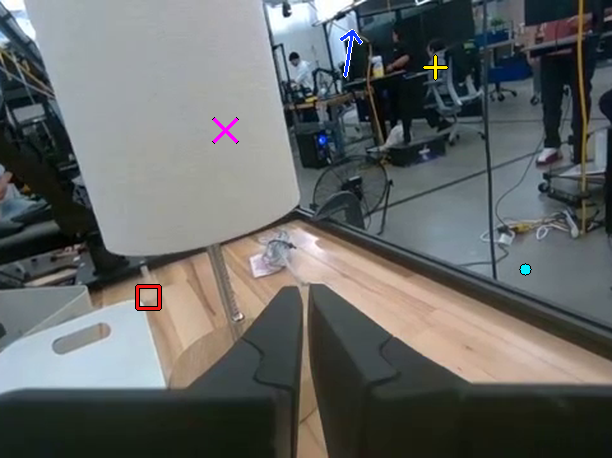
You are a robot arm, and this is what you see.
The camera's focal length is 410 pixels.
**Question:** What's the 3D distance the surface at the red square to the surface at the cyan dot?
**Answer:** 2.18 metres

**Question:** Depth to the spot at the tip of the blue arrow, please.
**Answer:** It's 5.04 metres away.

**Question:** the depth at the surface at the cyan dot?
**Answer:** It's 2.29 metres away.

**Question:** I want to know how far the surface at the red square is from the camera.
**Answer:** I'd say 0.62 metres.

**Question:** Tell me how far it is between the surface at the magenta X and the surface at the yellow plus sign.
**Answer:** Looks like 5.29 metres.

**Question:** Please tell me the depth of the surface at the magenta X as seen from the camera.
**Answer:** 0.25 metres, roughly.

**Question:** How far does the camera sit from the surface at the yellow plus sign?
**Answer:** 4.97 metres or so.

